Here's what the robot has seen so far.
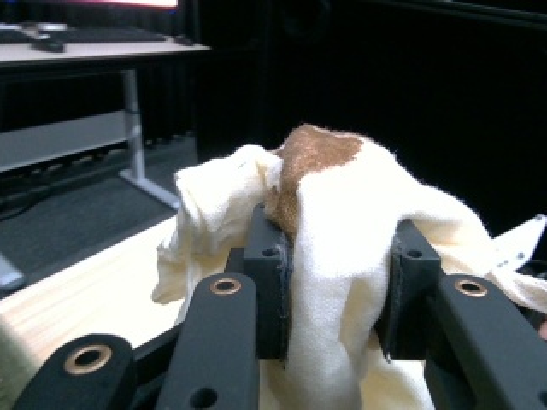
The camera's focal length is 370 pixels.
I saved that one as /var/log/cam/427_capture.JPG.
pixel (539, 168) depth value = 98 centimeters
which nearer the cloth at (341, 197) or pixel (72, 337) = the cloth at (341, 197)
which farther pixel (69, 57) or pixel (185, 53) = pixel (185, 53)
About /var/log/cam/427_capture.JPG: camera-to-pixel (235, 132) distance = 175 centimeters
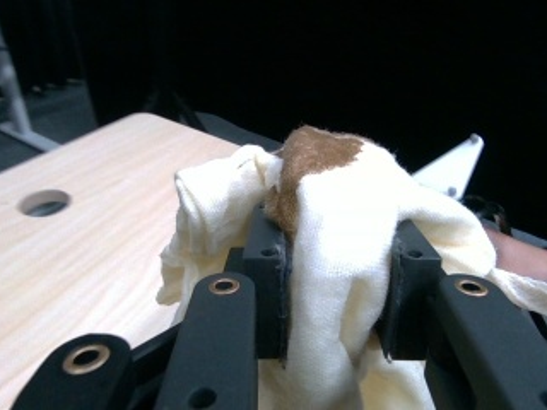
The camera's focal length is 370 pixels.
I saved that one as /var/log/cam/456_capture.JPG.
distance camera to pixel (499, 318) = 6 centimeters
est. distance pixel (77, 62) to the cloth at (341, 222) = 249 centimeters
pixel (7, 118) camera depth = 182 centimeters
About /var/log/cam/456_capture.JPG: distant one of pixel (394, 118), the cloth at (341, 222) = pixel (394, 118)
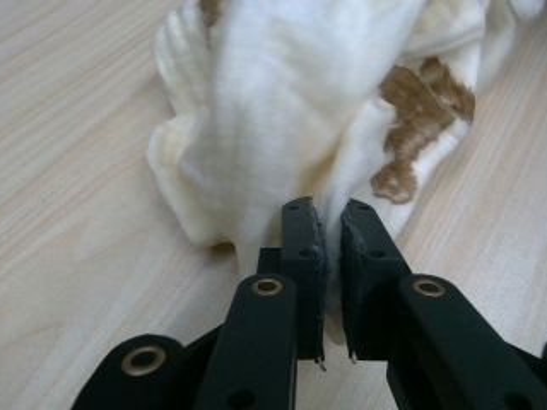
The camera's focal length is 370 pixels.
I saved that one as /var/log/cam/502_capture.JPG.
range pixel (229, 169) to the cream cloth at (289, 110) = 2 centimeters
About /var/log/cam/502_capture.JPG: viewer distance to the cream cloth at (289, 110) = 10 centimeters
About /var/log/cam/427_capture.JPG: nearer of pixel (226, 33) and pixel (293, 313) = pixel (293, 313)
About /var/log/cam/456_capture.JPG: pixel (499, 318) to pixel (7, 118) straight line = 223 centimeters
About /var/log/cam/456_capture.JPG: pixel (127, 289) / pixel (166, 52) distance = 132 centimeters
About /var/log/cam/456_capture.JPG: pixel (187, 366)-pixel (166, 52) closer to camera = pixel (187, 366)
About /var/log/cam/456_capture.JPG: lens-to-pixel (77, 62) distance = 215 centimeters
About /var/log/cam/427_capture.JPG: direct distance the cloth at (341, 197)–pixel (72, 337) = 43 centimeters
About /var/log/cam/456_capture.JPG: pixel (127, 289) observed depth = 35 centimeters
